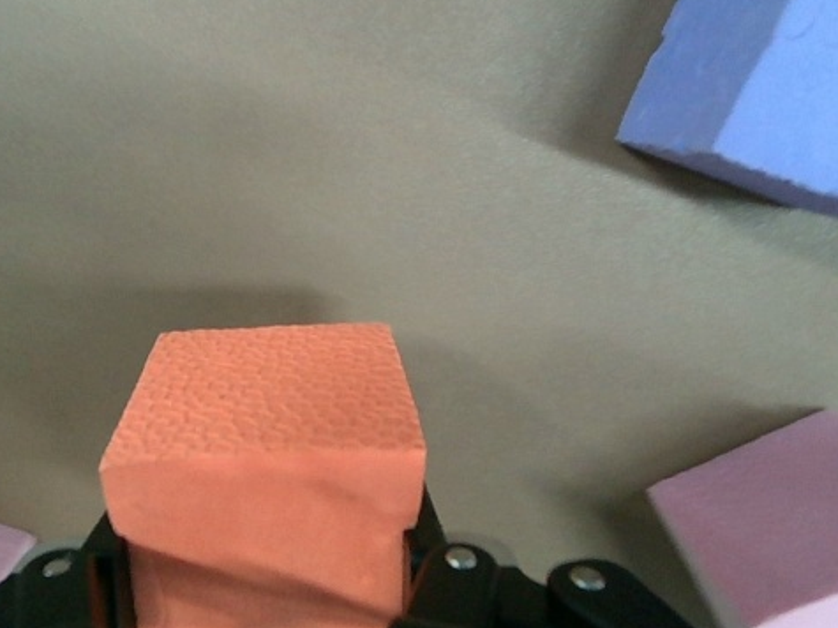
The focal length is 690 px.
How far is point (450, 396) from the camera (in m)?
0.212
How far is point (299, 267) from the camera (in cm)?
20.8
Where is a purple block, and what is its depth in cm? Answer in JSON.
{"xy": [759, 96], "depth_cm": 13.6}
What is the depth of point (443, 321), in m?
0.208
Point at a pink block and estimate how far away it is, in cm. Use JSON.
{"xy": [773, 523], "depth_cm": 17.4}
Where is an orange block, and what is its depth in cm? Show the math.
Location: (260, 470)
Edge pixels: (104, 494), (420, 494)
Size in the image = 420 − 104 = 316 px
Actual size ≈ 5.7 cm
Distance = focal length × actual size / size in the image = 690 × 5.7 / 316 = 12.4 cm
